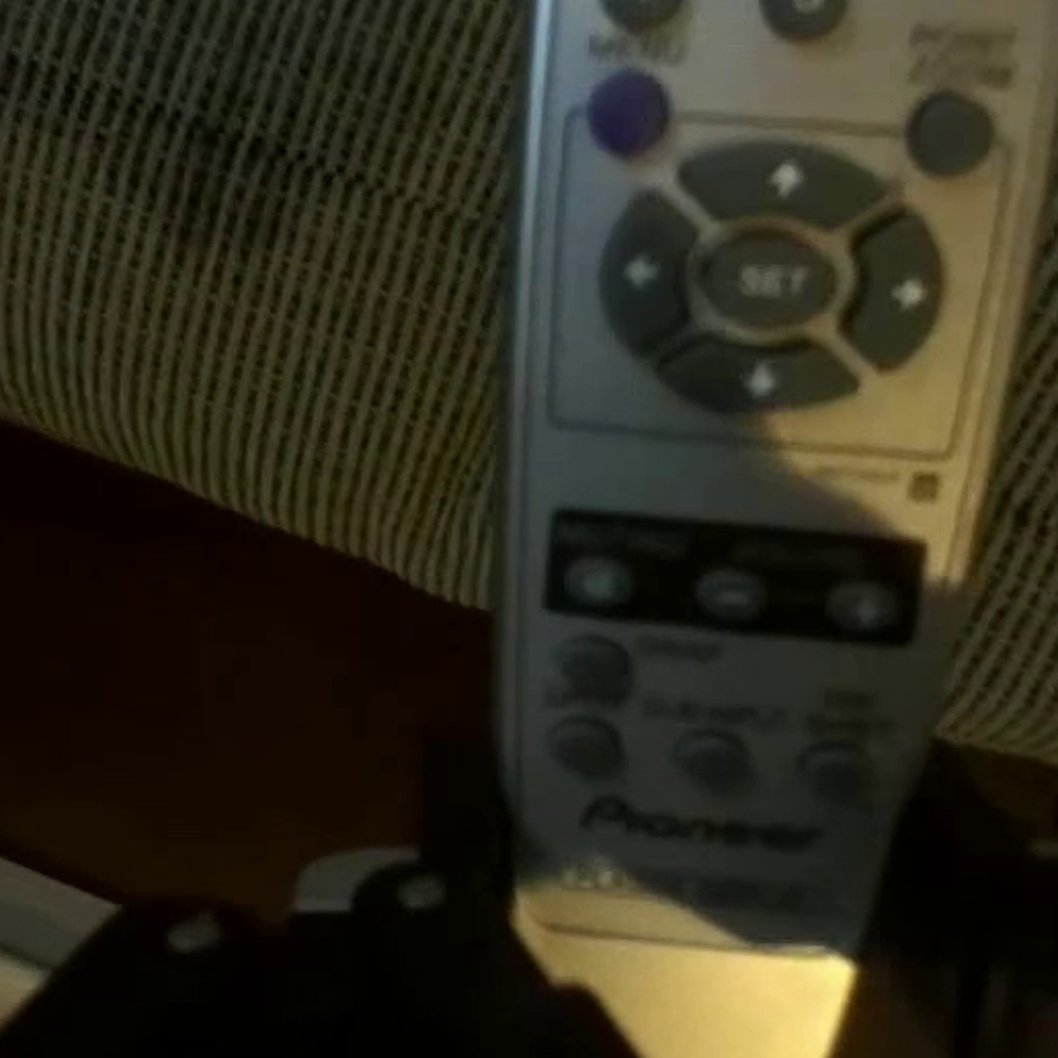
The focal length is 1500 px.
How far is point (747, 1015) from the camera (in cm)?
15.7
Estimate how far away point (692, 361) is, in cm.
12.9
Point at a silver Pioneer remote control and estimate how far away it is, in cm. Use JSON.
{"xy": [802, 37], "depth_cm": 11.8}
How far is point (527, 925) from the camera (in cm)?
15.4
